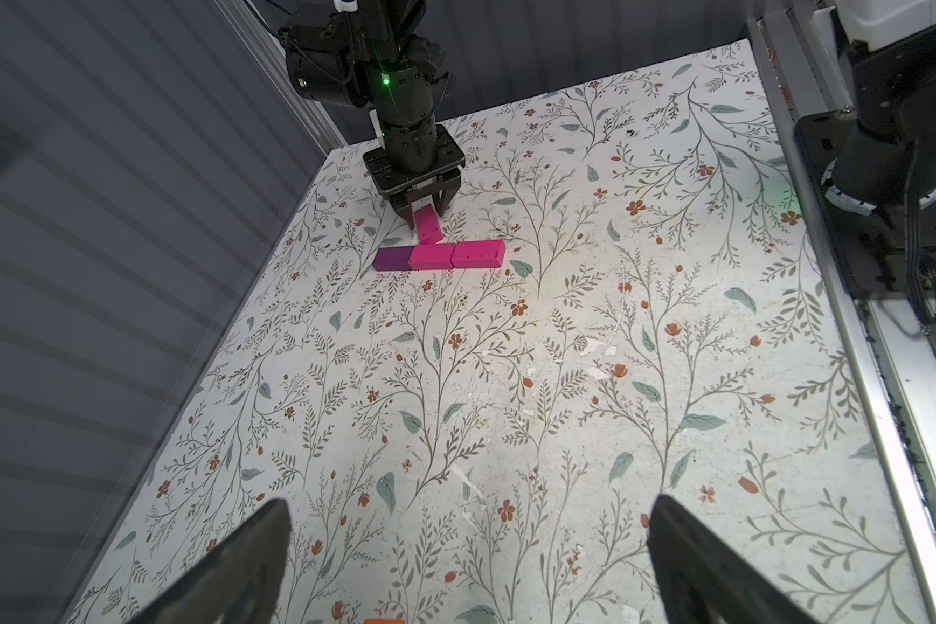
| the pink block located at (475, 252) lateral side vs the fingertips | Right. |
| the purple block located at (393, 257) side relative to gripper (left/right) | Left. |
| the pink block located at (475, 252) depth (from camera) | 42.3 centimetres. |
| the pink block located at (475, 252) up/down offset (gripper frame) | Down by 5.0 centimetres. |
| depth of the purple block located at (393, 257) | 47.3 centimetres. |
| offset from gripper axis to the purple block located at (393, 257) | Left by 9.5 centimetres / down by 7.1 centimetres. |
